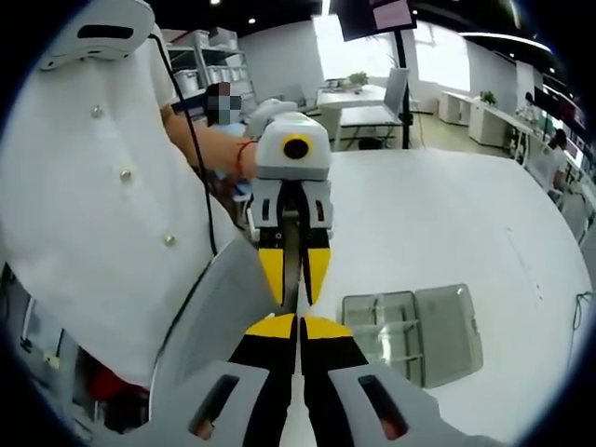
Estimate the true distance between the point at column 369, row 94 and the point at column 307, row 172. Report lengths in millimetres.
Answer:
2518 mm
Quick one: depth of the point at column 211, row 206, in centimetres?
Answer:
27.8 cm
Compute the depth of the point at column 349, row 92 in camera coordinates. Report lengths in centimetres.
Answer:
221.3 cm
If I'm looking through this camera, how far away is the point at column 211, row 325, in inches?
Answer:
9.0 in
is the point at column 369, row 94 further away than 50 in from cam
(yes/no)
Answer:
Yes
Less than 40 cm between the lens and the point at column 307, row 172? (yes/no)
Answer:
Yes
